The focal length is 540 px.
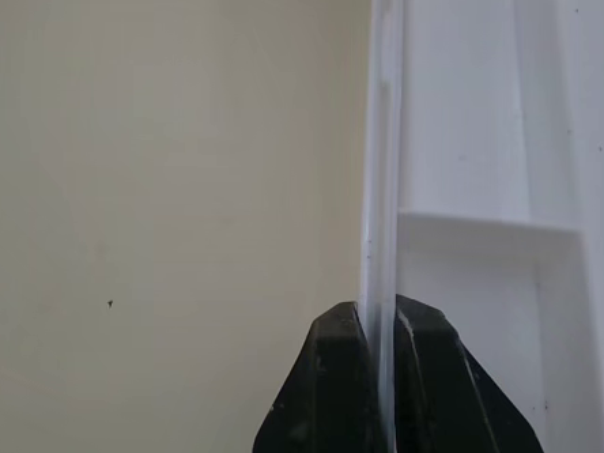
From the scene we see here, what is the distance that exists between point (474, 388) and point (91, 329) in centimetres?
8.7

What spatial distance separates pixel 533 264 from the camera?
0.367 feet

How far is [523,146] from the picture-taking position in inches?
4.87

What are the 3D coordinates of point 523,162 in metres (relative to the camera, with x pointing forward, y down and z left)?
(0.122, -0.015, -0.050)

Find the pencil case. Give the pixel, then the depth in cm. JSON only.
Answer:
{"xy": [505, 138], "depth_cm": 12.4}

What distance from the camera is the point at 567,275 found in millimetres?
111

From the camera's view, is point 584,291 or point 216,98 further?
point 216,98

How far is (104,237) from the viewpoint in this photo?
130 millimetres

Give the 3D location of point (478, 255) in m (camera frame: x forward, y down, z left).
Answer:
(0.112, 0.006, -0.037)

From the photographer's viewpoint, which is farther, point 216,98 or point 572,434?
point 216,98

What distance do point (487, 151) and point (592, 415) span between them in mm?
60

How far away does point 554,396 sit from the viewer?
0.100 m

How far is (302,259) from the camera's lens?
12.0cm

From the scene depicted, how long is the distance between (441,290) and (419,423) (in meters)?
0.048

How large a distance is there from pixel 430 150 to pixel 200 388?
0.072m

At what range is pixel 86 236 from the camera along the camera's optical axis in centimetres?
13.0

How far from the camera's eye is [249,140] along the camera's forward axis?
0.137 metres
